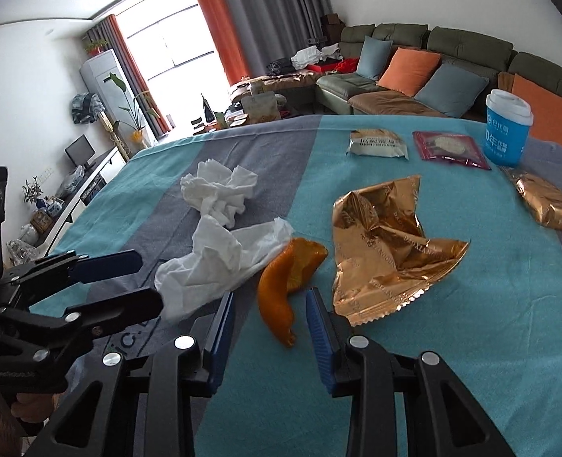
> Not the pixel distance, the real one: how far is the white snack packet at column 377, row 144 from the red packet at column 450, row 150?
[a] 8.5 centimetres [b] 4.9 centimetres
[a]
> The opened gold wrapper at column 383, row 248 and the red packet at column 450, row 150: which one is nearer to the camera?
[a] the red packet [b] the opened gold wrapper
[b]
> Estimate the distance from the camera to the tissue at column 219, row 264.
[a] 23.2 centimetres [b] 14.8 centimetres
[b]
